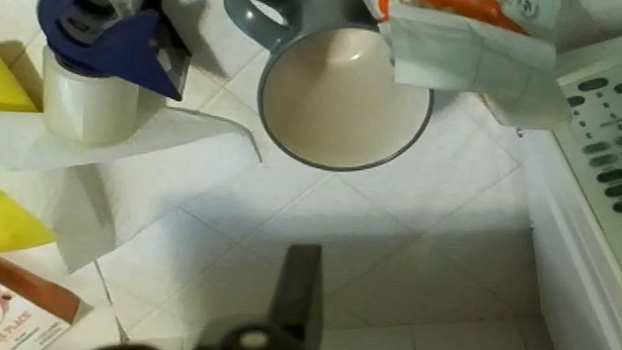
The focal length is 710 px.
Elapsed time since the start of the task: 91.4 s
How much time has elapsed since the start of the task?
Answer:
91.4 seconds
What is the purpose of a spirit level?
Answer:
A spirit level is used to check whether a surface is perfectly horizontal or vertical.
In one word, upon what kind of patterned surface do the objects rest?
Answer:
Tiles
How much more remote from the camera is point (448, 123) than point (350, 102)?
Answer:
approximately 8.3 cm
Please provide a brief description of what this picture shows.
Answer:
A grey mug with a cream interior sits on a white tiled surface among a blue tape dispenser, an orange and pale green packet, yellow items and a white perforated container, with part of a dark gripper visible at the bottom.
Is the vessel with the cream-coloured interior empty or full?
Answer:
It appears empty.
